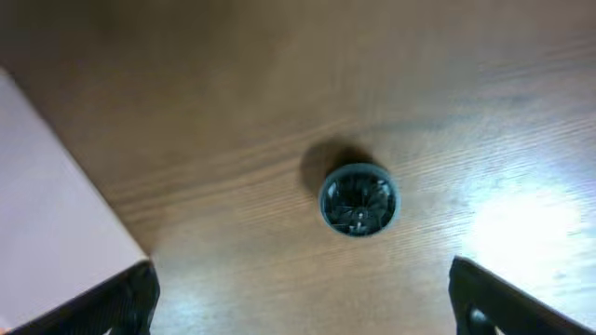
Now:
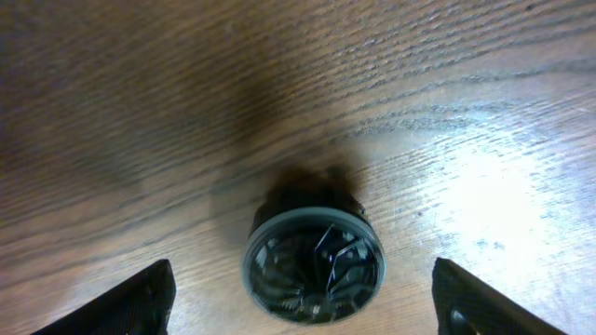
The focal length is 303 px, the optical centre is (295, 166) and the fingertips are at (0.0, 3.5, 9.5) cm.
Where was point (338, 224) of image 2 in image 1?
[375, 175]
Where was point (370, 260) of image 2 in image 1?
[391, 195]
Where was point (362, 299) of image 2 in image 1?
[385, 220]
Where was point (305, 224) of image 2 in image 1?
[357, 173]
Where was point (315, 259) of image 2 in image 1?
[361, 193]
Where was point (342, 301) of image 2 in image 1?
[373, 220]
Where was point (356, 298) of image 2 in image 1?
[381, 219]
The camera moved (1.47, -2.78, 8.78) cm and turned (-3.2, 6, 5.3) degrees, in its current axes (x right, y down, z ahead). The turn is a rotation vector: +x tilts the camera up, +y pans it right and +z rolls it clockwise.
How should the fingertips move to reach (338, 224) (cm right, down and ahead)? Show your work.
Same point in image 1: (375, 175)
Lens distortion: small
Corrected for the turn = (375, 175) rotated by (3.2, -6, -5.3) degrees = (342, 152)
Parallax in y = 152 - 224 = -72 px
Pixels from centre = 152 - 166 = -14 px
Depth = (focal length * move down - pixels from centre * move ahead) / parallax = (303 * (-2.78) - (-14) * 8.78) / (-72) = (-842.34 - (-122.92)) / (-72) = -719.42 / (-72) = 10.0 cm
Right of the camera = (x - centre x) * depth / focal length = (338 - 295) * 10.0 / 303 = 1.4 cm
Down from the camera = (y - centre y) * depth / focal length = (224 - 166) * 10.0 / 303 = 1.9 cm
Offset = (right, down, depth) - fingertips = (1.4, 1.9, 10.0) - (0.0, 3.5, 9.5) = (1.4, -1.6, 0.5) cm
Is that point where the fingertips would close? maybe
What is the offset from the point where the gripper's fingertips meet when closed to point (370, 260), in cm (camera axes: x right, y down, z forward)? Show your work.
Same point in image 1: (391, 195)
Lens distortion: small
Corrected for the turn = (391, 195) rotated by (3.2, -6, -5.3) degrees = (358, 170)
Parallax in y = 170 - 260 = -90 px
Pixels from centre = 170 - 166 = 4 px
Depth = (focal length * move down - pixels from centre * move ahead) / parallax = (303 * (-2.78) - 4 * 8.78) / (-90) = (-842.34 - 35.12) / (-90) = -877.46 / (-90) = 9.7 cm
Right of the camera = (x - centre x) * depth / focal length = (370 - 295) * 9.7 / 303 = 2.4 cm
Down from the camera = (y - centre y) * depth / focal length = (260 - 166) * 9.7 / 303 = 3.0 cm
Offset = (right, down, depth) - fingertips = (2.4, 3.0, 9.7) - (0.0, 3.5, 9.5) = (2.4, -0.5, 0.2) cm
Is that point where the fingertips would close? maybe
